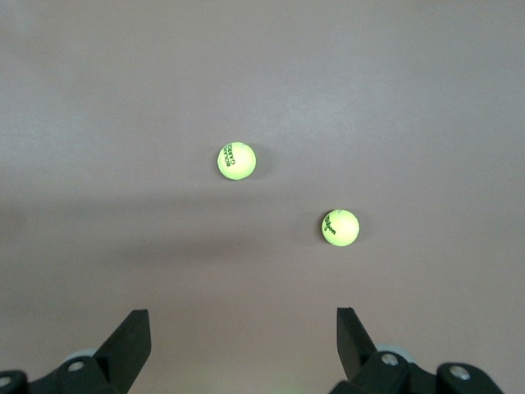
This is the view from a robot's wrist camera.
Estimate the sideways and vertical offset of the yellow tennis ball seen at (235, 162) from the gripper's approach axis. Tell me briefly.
Move the gripper 3.5cm to the left and 7.7cm up.
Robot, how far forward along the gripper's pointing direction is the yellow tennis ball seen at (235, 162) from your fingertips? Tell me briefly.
Approximately 39.8cm.
